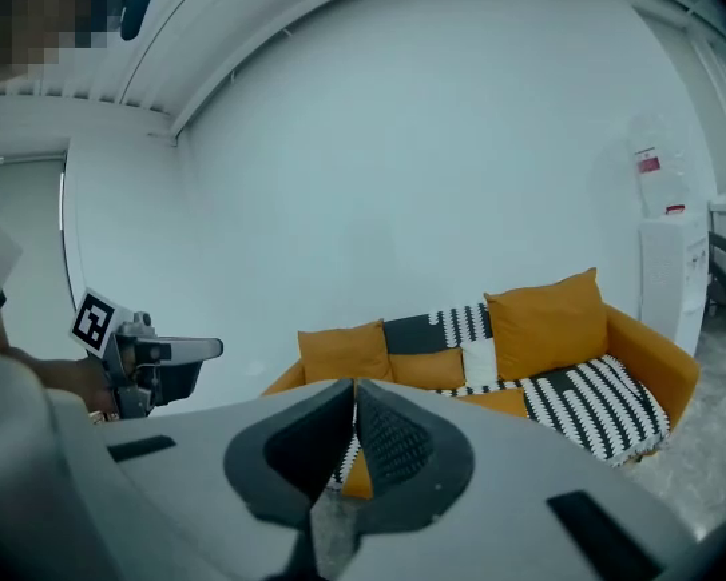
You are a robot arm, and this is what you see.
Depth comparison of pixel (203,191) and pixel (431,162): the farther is pixel (203,191).
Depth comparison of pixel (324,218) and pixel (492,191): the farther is pixel (324,218).
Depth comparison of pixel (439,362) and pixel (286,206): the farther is pixel (286,206).
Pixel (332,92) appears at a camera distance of 83 cm.
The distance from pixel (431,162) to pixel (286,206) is 83 cm.
